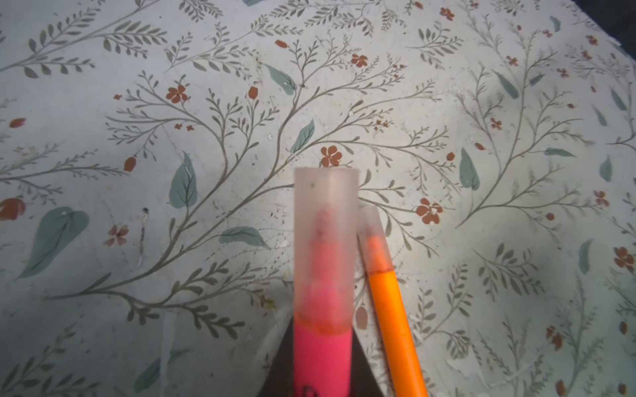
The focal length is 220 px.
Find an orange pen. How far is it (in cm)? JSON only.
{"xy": [407, 376], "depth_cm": 10.7}
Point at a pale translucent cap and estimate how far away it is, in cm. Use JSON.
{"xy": [376, 254], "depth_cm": 12.3}
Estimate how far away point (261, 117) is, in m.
0.151
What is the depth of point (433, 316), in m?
0.131
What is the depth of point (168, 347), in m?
0.104
